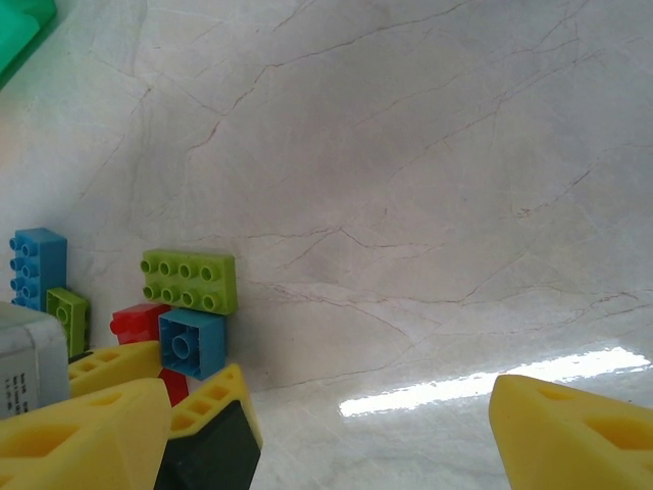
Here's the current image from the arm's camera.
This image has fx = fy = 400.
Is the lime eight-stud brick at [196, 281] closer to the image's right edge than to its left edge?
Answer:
No
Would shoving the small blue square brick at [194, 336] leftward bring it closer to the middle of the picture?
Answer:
No
